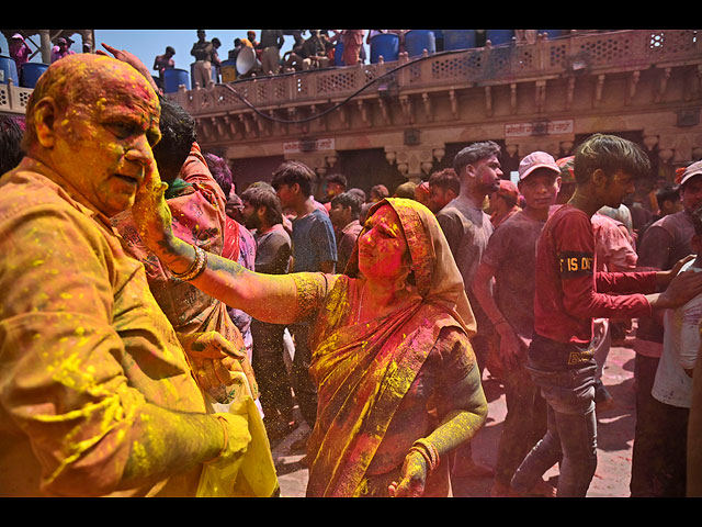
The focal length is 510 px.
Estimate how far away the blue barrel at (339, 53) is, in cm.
694.5
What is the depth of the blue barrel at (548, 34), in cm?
739.5
